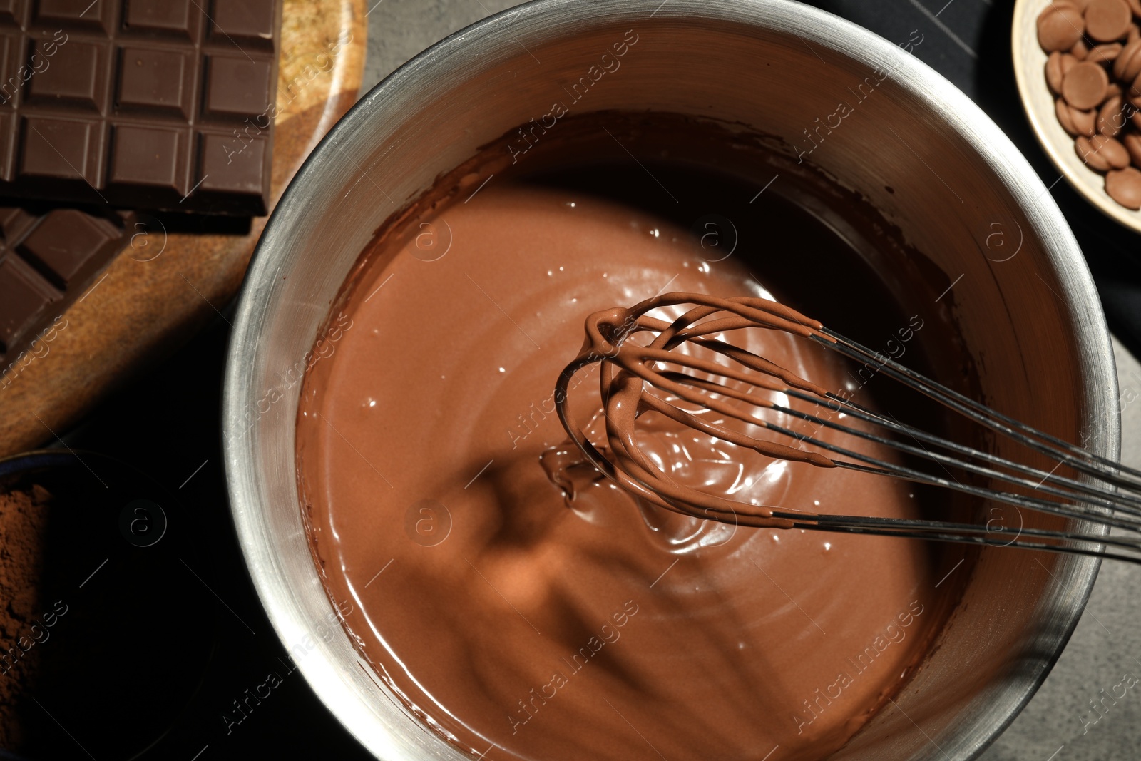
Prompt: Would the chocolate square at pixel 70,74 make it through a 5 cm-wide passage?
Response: Yes.

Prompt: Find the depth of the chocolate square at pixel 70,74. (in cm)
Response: 30.3 cm.

